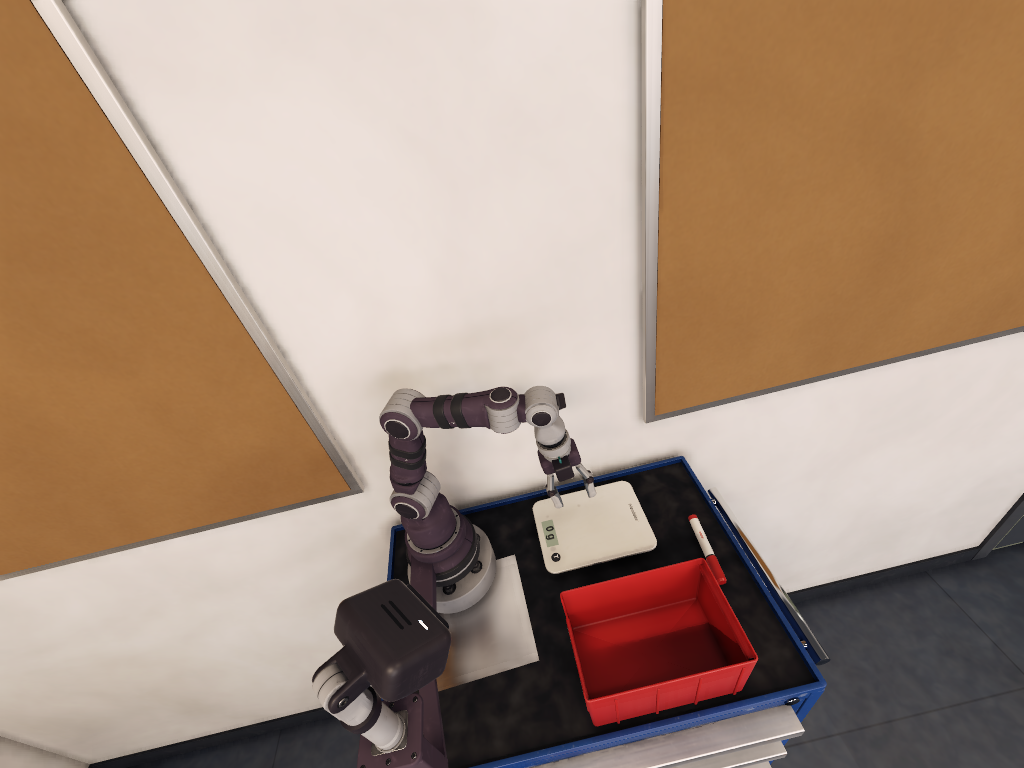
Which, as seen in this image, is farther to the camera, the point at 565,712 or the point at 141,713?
the point at 141,713

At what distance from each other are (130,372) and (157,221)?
260mm

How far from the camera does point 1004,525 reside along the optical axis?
1460 mm

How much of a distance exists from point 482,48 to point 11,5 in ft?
1.518

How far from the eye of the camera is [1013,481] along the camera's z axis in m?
1.317

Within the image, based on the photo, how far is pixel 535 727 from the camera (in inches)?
26.23

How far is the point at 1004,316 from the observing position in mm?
879

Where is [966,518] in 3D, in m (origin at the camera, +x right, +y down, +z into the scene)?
(1.463, 0.433, 1.416)

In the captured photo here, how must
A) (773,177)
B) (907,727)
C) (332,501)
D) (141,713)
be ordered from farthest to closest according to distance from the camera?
(141,713) > (907,727) > (332,501) > (773,177)

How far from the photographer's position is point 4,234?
1.779 feet

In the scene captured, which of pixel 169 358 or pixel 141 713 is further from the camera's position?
pixel 141 713

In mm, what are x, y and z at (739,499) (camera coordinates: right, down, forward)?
(599, 304, 1158)

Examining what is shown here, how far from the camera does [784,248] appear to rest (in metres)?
0.714

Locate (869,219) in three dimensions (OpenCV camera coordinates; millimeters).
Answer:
(574, -264, 706)

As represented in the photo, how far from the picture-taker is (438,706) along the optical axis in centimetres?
58.8

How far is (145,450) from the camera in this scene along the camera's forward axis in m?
0.765

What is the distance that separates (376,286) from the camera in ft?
2.194

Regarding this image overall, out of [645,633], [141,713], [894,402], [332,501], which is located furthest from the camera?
[141,713]

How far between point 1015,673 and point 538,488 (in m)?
1.633

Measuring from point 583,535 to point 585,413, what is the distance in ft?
0.798

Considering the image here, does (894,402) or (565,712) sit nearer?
(565,712)

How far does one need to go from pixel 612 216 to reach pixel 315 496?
767mm

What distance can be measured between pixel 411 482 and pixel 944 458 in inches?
55.83
